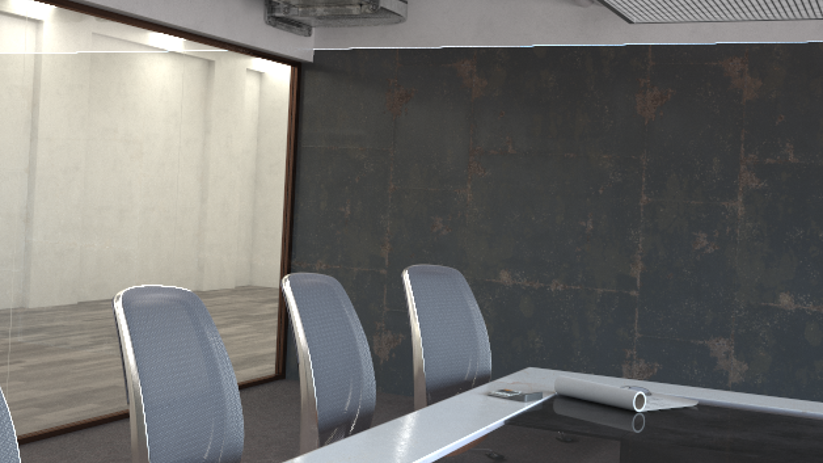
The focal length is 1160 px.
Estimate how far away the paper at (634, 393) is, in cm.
425.5
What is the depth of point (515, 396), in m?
4.16
